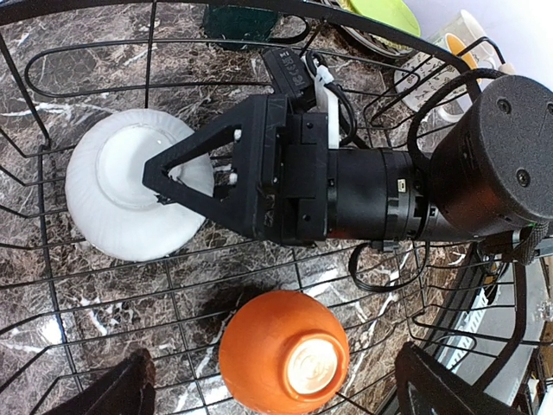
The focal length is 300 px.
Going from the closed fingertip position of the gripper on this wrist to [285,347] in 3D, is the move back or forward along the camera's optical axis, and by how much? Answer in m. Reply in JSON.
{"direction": "forward", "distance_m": 0.094}

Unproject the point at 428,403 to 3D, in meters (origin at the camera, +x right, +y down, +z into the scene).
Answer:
(0.049, 0.060, 0.068)

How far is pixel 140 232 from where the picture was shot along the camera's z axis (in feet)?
0.542

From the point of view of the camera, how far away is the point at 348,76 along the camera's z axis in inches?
14.78

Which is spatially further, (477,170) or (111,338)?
(111,338)

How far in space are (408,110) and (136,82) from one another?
38.8 cm

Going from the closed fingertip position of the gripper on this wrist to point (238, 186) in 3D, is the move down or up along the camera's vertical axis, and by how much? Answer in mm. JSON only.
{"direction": "up", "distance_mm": 63}

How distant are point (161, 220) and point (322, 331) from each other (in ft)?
0.435

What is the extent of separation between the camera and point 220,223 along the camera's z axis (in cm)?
13.0

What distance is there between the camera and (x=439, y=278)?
1.243ft

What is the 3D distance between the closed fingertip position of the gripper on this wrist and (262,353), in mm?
109

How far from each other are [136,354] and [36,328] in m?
0.196

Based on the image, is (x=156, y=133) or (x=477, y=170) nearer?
(x=477, y=170)

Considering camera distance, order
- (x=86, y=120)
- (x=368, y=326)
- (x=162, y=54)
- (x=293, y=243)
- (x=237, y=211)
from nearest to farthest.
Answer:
(x=237, y=211) → (x=293, y=243) → (x=86, y=120) → (x=162, y=54) → (x=368, y=326)

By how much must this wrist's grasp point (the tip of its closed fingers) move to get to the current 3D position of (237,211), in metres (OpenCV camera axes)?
(-0.016, -0.053, 0.032)

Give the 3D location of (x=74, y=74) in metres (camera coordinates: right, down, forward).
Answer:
(-0.197, -0.135, 0.235)

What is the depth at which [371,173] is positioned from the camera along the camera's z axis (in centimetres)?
15.2

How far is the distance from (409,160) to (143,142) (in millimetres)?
155

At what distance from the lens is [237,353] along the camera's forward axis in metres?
0.197

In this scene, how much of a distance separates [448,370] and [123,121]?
20.8 centimetres

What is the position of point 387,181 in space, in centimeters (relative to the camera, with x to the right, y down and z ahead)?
(6.3, -1.5, 14.9)

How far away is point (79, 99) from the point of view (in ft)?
0.770

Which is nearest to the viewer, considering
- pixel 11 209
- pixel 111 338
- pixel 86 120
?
pixel 11 209

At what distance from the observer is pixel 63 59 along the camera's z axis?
0.758 ft

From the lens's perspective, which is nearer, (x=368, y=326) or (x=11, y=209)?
(x=11, y=209)

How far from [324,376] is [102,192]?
0.193 m

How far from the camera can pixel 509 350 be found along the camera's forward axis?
0.195m
